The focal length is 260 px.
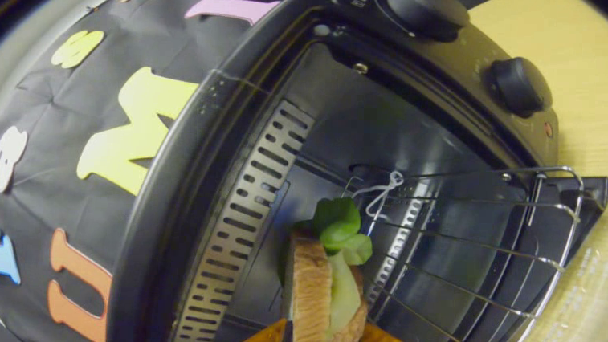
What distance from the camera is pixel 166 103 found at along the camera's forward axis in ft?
1.71

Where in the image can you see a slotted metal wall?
(239,233)

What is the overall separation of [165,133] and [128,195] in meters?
0.17

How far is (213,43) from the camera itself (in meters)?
0.56

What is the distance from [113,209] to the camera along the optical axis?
1.479ft

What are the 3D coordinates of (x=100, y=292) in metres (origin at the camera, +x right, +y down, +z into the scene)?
(-0.463, 0.266, 0.390)

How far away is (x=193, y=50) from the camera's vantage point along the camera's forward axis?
0.56 meters

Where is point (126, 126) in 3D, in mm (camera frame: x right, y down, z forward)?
(-412, -148, 512)

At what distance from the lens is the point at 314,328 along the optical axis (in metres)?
0.09

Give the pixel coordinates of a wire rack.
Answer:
[481, 265]

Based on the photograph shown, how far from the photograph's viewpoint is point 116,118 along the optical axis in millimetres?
519

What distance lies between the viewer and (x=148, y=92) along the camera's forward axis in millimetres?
536

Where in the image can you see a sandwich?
[322,305]

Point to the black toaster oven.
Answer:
(215, 168)

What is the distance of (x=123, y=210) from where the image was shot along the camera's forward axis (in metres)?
0.45
